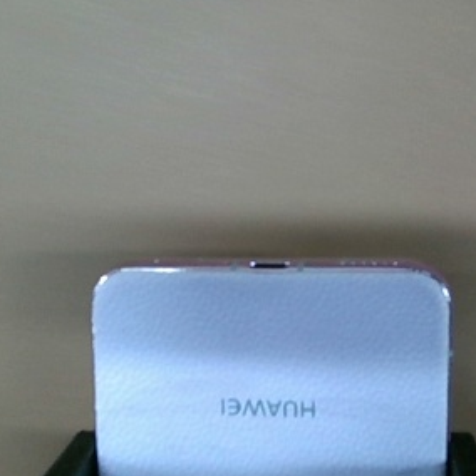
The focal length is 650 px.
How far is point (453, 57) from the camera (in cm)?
17.2
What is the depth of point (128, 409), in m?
0.133
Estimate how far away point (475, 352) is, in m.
0.181
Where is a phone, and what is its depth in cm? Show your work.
Position in the image: (270, 394)
Edges: (96, 432), (448, 432)
Span in the image = 448 - 96 = 352 px
Physical span: about 7.3 cm
Depth = focal length * physical span / span in the image = 650 * 7.3 / 352 = 13.5 cm
